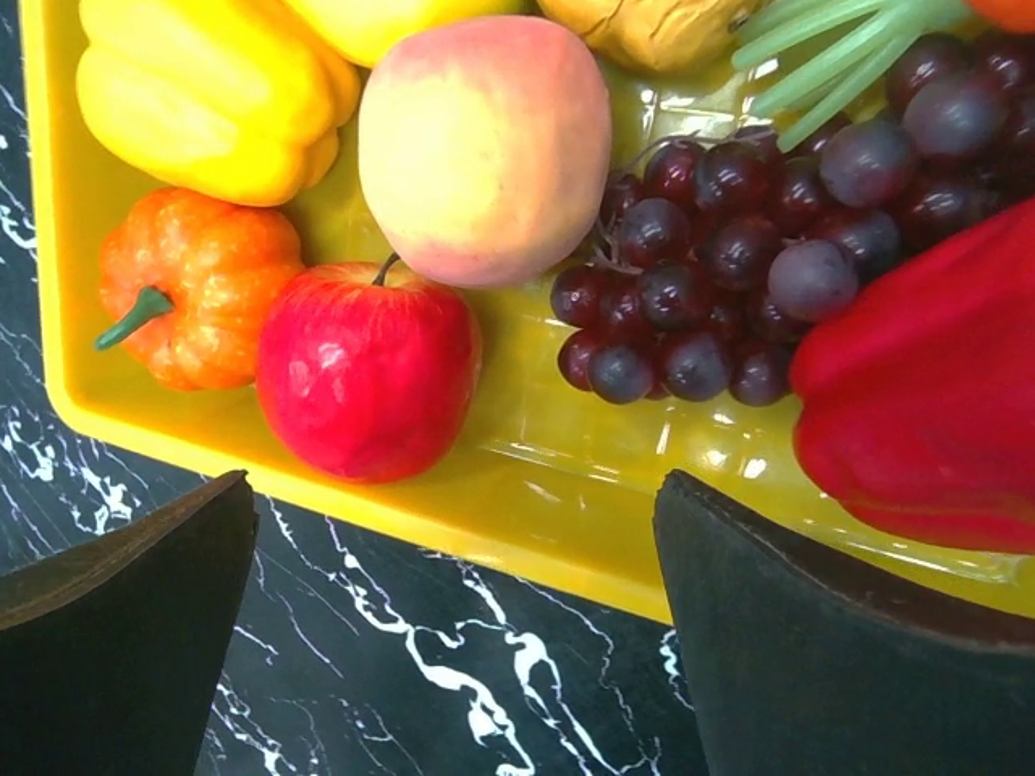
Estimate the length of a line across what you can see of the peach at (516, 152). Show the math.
Actual size ≈ 6.9 cm
Edges: (358, 152), (610, 152)
Size in the image = 610 - 358 = 252 px
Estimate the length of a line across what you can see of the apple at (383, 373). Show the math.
Actual size ≈ 7.2 cm
Edges: (260, 333), (469, 402)
Size in the image = √((469 - 260)² + (402 - 333)²) = 220 px
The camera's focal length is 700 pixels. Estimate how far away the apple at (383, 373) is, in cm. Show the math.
Distance from the camera = focal length · actual size / size in the image = 700 · 7.2 / 220 = 22.9 cm
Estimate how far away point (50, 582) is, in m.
0.086
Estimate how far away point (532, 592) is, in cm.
29.9
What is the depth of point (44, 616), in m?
0.074
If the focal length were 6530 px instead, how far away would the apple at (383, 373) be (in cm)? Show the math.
Distance from the camera = focal length · actual size / size in the image = 6530 · 7.2 / 220 = 213.7 cm
